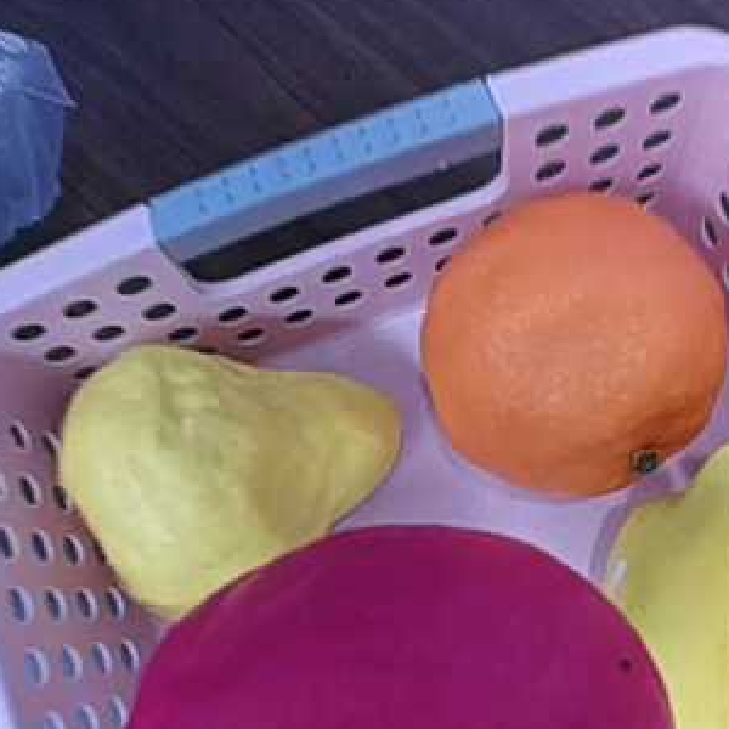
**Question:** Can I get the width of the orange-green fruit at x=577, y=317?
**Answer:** 71 mm.

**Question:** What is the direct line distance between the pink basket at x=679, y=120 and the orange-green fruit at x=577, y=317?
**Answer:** 62 mm.

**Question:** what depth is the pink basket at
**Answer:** 181 mm.

